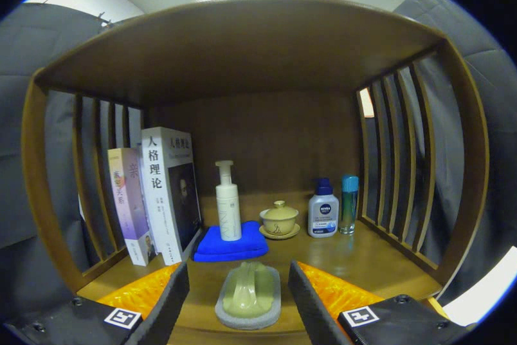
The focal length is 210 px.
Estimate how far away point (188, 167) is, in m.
0.417
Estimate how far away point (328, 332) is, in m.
0.061
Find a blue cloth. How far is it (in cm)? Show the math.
Location: (215, 250)
Edges: (197, 247), (264, 237)
Apparent size = √((264 − 197)² + (247 − 237)²) = 68 px
Actual size ≈ 12.4 cm
Distance from the camera = focal length × actual size / apparent size = 210 × 12.4 / 68 = 38.3 cm
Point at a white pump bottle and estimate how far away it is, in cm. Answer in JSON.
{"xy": [226, 188], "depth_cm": 39.2}
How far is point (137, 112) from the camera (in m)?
0.452
